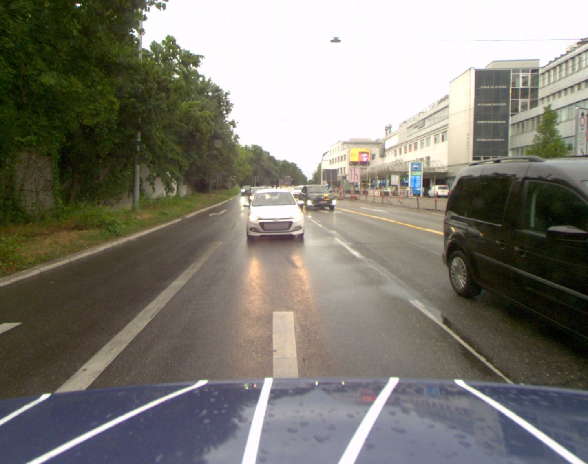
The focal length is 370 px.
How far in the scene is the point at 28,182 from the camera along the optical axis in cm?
1236

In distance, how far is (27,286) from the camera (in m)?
6.80

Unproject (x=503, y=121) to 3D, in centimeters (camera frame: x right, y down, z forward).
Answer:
(2982, -1602, 5404)

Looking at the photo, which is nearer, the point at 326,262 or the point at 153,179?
the point at 326,262

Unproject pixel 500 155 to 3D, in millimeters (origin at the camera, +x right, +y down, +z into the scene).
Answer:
(29540, -11163, 54707)

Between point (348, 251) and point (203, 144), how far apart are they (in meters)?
21.4

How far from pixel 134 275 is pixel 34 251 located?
3323mm

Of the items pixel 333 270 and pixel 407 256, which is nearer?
pixel 333 270

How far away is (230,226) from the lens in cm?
1549

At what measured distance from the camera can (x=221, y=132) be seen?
112 feet

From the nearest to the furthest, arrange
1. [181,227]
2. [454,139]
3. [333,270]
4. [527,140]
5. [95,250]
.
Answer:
1. [333,270]
2. [95,250]
3. [181,227]
4. [527,140]
5. [454,139]

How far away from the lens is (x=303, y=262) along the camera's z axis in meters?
8.25

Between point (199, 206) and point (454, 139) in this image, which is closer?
point (199, 206)

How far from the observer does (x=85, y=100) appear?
8.68 m

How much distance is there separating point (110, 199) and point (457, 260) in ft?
56.8

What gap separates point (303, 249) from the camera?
996cm

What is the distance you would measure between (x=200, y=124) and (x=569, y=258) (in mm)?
27065

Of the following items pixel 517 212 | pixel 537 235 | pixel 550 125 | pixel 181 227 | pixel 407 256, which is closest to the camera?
pixel 517 212

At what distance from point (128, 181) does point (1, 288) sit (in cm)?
1363

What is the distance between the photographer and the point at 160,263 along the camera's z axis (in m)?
8.57

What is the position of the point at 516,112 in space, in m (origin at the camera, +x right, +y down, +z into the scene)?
(31.61, -17.30, 53.80)

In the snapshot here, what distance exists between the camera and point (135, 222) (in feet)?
46.6

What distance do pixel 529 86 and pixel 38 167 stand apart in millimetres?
61514
